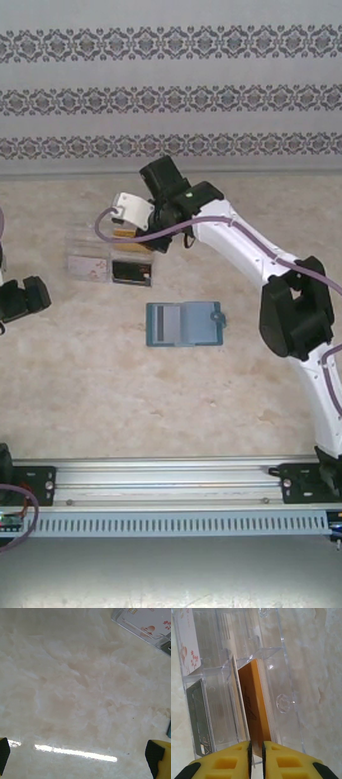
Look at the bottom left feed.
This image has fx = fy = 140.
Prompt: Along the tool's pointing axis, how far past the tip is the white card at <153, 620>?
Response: 17.8 cm

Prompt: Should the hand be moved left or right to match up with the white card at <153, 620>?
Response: right

